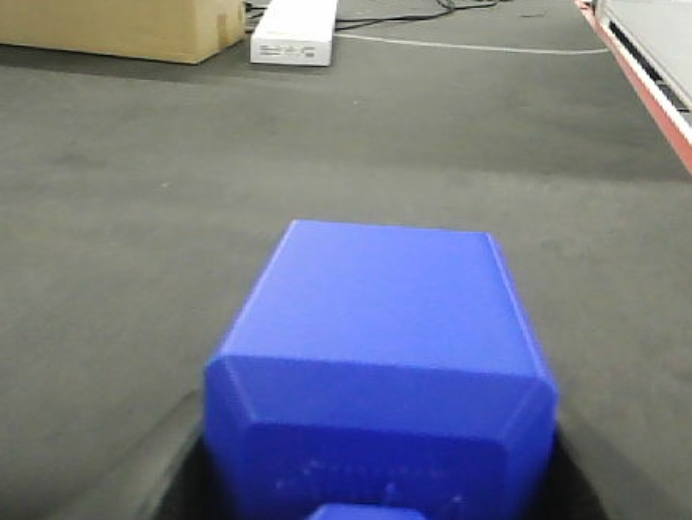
depth of the spot at (360, 314) - 5 inches.
the spot at (287, 180) observed depth - 35 inches.
farther one between the spot at (401, 397) and the spot at (684, 0) - The spot at (684, 0).
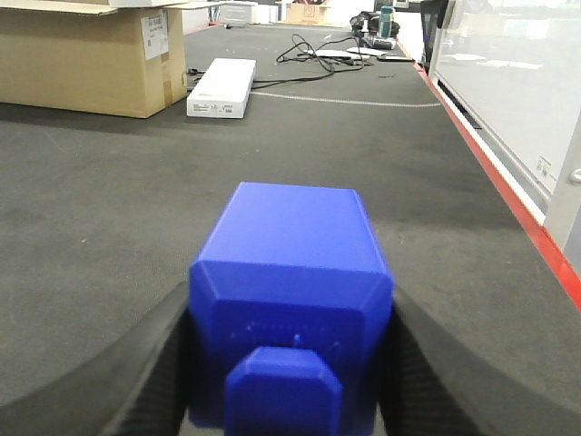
depth of the spot at (459, 310) - 20 inches.
the spot at (182, 46) observed depth - 48 inches.
farther one between the spot at (361, 182) and the spot at (458, 237) - The spot at (361, 182).
